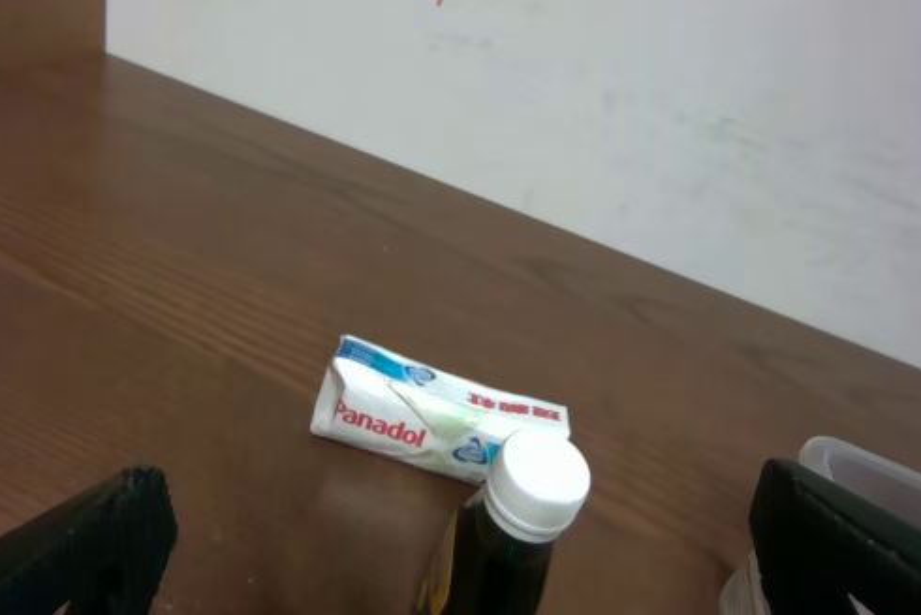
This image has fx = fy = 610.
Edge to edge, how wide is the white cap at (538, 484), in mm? 28 mm, roughly.
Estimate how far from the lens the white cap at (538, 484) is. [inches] Approximately 7 in.
